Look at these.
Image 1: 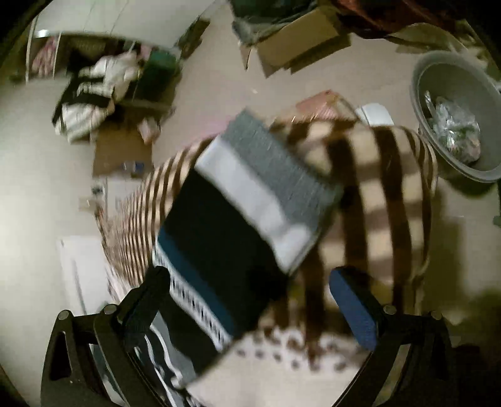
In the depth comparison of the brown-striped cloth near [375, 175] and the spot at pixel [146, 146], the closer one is the brown-striped cloth near [375, 175].
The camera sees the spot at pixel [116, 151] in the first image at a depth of one hundred fifty-eight centimetres.
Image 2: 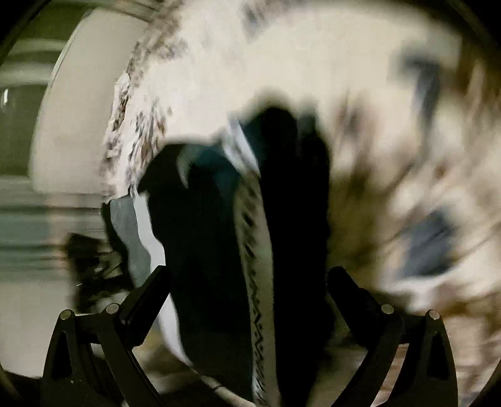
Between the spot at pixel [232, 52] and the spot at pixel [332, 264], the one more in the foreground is the spot at pixel [332, 264].
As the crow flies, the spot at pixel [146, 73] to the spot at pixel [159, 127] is twenty-nine centimetres.
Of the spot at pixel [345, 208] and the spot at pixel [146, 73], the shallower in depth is the spot at pixel [345, 208].
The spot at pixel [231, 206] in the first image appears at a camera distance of fourteen centimetres.
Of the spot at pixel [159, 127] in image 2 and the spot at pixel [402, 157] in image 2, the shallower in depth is the spot at pixel [402, 157] in image 2.
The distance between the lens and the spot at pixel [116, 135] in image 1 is one hundred fifty-six centimetres.
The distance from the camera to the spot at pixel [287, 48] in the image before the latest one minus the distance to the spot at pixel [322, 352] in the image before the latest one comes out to forty-one centimetres.
